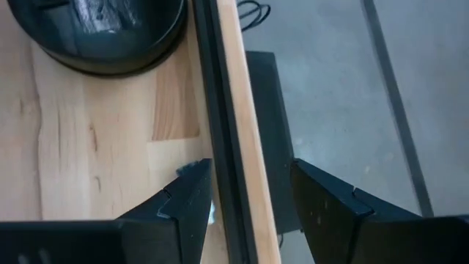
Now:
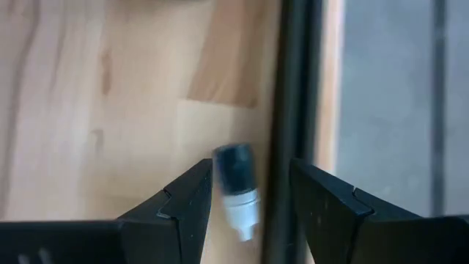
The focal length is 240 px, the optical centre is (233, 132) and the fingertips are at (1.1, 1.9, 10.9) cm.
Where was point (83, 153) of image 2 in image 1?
[89, 195]
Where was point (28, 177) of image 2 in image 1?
[55, 219]
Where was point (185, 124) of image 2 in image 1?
[154, 158]
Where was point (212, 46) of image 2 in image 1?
[161, 102]
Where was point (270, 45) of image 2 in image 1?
[200, 92]
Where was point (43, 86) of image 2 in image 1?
[54, 156]
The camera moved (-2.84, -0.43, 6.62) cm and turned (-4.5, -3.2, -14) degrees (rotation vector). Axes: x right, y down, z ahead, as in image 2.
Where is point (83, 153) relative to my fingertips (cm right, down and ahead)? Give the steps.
In image 1: (89, 195)
Lens distortion: small
With the camera's turn undone = (89, 195) rotated by (4.5, 3.2, 14) degrees = (100, 140)
Disparity in x = 100 - 83 = 17 px
Pixels from centre = 100 - 233 = -133 px
Depth = (focal length · move right - pixels from centre · move ahead) / disparity = (240 · (-2.84) - (-133) · 6.62) / 17 = (-681.6 - (-880.46)) / 17 = 198.86 / 17 = 11.7 cm
Right of the camera ≈ -7.5 cm
Down from the camera ≈ 1.0 cm
From the fingertips = (right, down, depth) - fingertips = (-7.5, 1.0, 11.7) - (1.1, 1.9, 10.9) = (-8.6, -0.9, 0.8) cm
Would the fingertips close on that exact spot? no
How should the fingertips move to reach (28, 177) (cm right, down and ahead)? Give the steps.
In image 1: (55, 219)
Lens distortion: small
With the camera's turn undone = (55, 219) rotated by (4.5, 3.2, 14) degrees = (65, 154)
Disparity in x = 65 - 28 = 37 px
Pixels from centre = 65 - 233 = -168 px
Depth = (focal length · move right - pixels from centre · move ahead) / disparity = (240 · (-2.84) - (-168) · 6.62) / 37 = (-681.6 - (-1112.16)) / 37 = 430.56 / 37 = 11.6 cm
Right of the camera ≈ -10.1 cm
Down from the camera ≈ 2.2 cm
From the fingertips = (right, down, depth) - fingertips = (-10.1, 2.2, 11.6) - (1.1, 1.9, 10.9) = (-11.2, 0.3, 0.7) cm
Would the fingertips close on that exact spot? no
